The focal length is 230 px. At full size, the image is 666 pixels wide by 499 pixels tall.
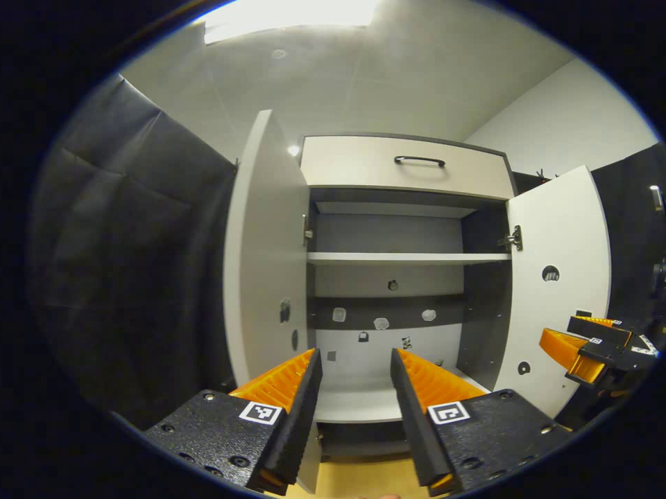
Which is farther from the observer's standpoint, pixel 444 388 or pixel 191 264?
pixel 191 264

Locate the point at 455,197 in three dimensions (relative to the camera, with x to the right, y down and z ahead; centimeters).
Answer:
(26.6, -13.2, 42.3)

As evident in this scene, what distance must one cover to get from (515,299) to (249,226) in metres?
0.526

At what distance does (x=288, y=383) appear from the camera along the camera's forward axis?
96 mm

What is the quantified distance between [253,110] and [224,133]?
0.462 m

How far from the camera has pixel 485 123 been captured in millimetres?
1391

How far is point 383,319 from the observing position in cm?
64.9

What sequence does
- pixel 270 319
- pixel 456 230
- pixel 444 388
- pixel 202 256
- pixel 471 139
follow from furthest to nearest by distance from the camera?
pixel 471 139
pixel 202 256
pixel 456 230
pixel 270 319
pixel 444 388

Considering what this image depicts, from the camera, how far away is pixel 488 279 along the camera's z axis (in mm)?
486

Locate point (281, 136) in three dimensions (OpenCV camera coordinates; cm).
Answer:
(-6.5, -15.2, 23.0)

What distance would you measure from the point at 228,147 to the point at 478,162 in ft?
7.247

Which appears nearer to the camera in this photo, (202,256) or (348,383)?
(348,383)

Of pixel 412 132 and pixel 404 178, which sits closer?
pixel 404 178

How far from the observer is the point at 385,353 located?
0.633 m

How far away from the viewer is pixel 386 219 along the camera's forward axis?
2.231 feet

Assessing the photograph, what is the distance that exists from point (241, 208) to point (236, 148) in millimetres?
2250

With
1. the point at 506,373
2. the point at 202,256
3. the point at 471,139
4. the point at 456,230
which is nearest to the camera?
the point at 506,373

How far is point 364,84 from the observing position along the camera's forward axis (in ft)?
4.128

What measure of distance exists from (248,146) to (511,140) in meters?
2.000

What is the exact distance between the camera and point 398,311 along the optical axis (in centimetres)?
65.1

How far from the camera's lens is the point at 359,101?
1460 mm

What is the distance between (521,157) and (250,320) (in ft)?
6.414

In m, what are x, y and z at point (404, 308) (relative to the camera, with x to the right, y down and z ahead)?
(0.224, 0.211, 0.651)
